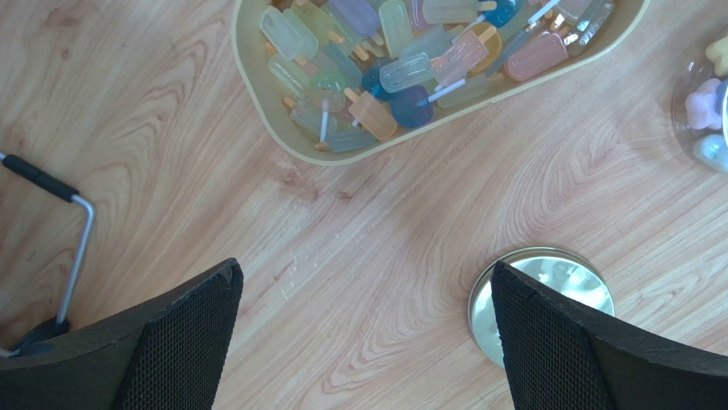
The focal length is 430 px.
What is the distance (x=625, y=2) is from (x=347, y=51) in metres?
0.14

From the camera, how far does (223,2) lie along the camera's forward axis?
0.838 feet

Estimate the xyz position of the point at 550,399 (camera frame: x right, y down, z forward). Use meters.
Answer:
(0.043, 0.045, 0.098)

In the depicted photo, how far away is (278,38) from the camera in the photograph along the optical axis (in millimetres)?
234

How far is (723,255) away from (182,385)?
0.932 ft

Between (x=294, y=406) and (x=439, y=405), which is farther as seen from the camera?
(x=294, y=406)

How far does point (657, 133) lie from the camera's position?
231 mm

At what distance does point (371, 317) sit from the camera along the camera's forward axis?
0.952ft

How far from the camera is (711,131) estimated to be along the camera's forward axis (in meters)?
0.22

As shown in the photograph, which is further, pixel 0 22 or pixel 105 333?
pixel 0 22

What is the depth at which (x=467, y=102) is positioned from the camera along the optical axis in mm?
245

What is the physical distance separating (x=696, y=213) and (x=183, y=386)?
0.884ft

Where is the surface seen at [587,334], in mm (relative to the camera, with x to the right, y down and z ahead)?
(44, 25, 83)

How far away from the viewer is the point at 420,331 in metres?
0.29

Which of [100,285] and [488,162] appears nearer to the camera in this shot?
[488,162]

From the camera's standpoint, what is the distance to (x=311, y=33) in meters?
0.23

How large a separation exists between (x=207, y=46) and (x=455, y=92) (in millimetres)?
152

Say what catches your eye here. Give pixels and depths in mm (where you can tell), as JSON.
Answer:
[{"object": "jar lid", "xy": [556, 275], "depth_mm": 249}, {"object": "wire stand", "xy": [41, 179]}]
